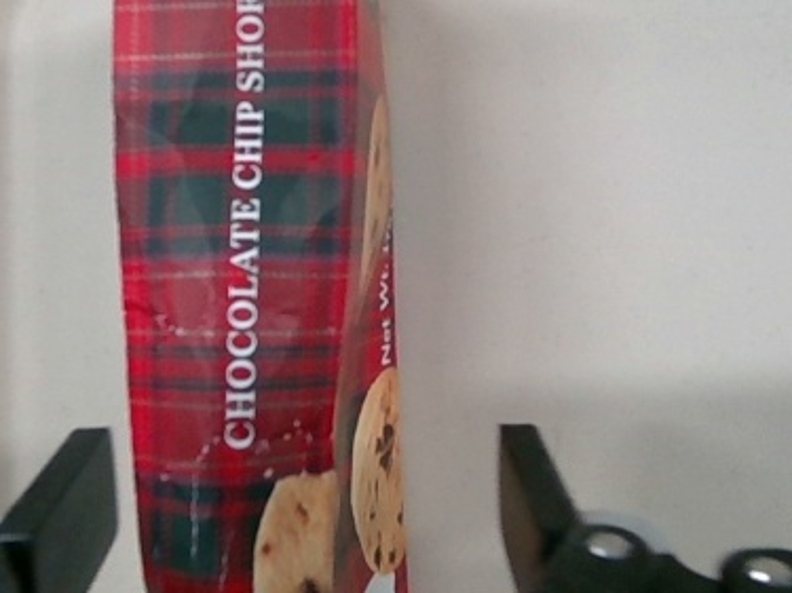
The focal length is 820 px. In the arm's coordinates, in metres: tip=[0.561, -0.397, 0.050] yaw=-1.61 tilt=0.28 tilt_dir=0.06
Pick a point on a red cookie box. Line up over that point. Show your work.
Red cookie box: at (246, 275)
Where the gripper would land: (298, 441)
Error right in the picture ~ -0.003 m
Error up in the picture ~ 0.034 m
Picture right, in the arm's axes = (cos(yaw), sin(yaw)) = (cos(-1.61), sin(-1.61)) = (-0.039, -0.999)
Picture up, in the arm's axes = (-sin(yaw), cos(yaw)) = (0.999, -0.039)
Move = error right * picture right + error up * picture up = -0.003 * (-0.039, -0.999) + 0.034 * (0.999, -0.039) = (0.034, 0.002) m
Goal = tip + move = (0.561, -0.397) + (0.034, 0.002) = (0.595, -0.395) m
Length of the move = sqrt(0.034**2 + 0.002**2) = 0.034 m
Lined up before the move (within 0.02 m)? 0.034 >= 0.02, so no
